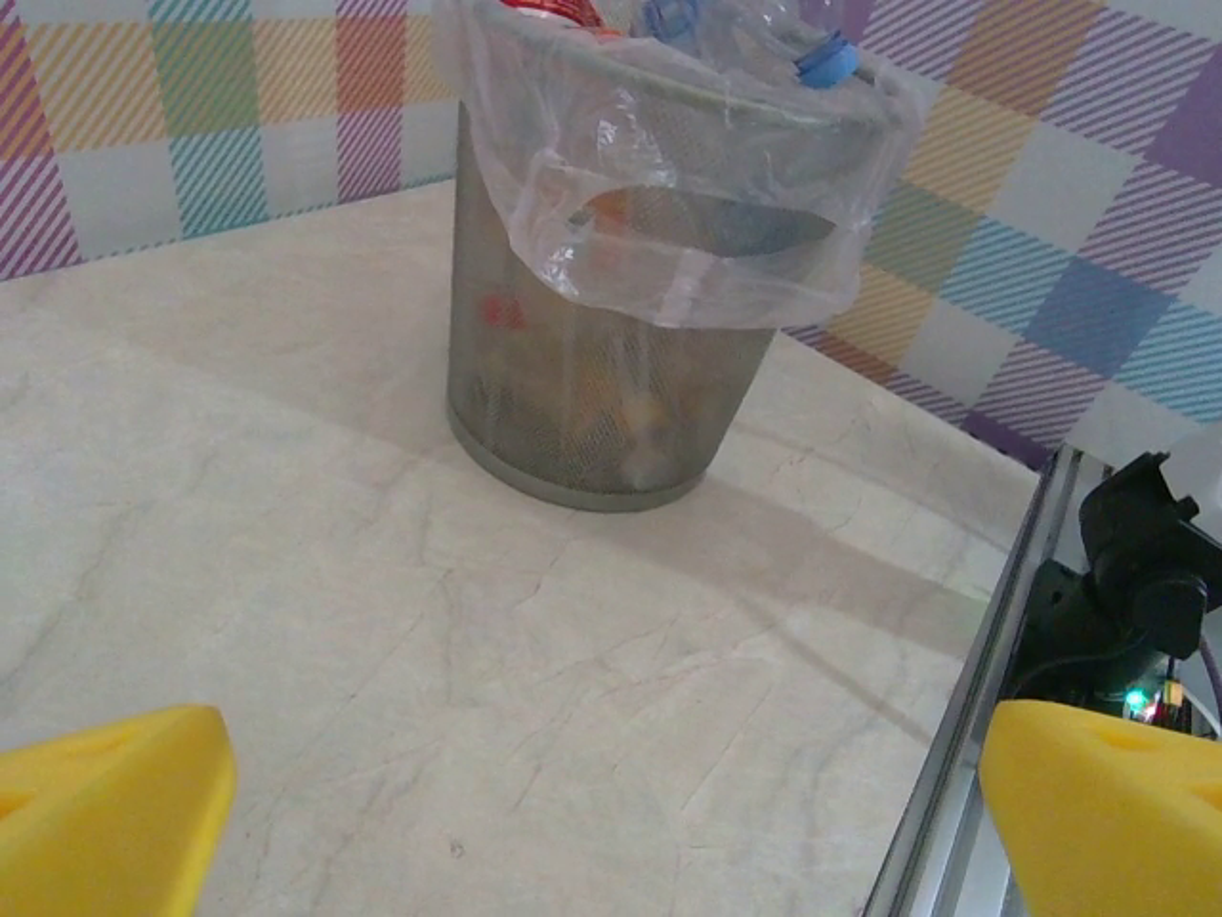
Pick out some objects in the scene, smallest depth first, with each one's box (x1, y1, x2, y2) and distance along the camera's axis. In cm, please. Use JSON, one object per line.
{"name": "clear plastic bag", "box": [433, 0, 920, 329], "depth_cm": 33.8}
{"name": "mesh trash can", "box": [443, 0, 895, 512], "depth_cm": 45.4}

